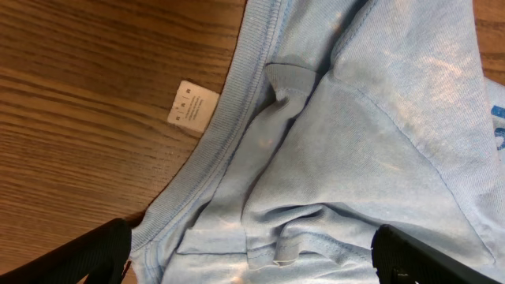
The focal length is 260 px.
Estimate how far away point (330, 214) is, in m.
0.170
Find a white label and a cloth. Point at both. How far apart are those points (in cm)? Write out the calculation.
White label: pixel (195, 102), depth ≈ 14.7 cm
Cloth: pixel (367, 151), depth ≈ 14.5 cm
Offset across the image ≈ 10.2 cm
Depth offset = 14.7 − 14.5 = 0.2 cm
Distance = √(offset across the image² + depth offset²) = √(10.2² + 0.2²) = 10.2 cm
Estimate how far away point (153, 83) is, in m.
0.140
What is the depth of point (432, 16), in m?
0.119
